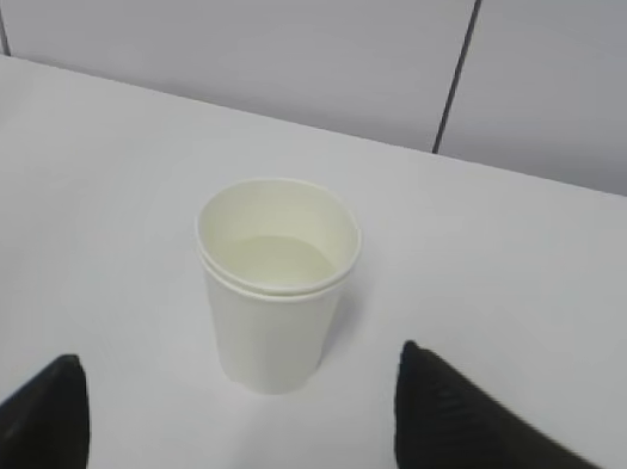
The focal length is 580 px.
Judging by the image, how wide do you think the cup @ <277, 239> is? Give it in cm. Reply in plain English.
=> I'd estimate 6.4 cm.
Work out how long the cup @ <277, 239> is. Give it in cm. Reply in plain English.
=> 10.4 cm or so.
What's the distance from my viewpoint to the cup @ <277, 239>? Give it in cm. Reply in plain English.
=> The depth is 29.6 cm.
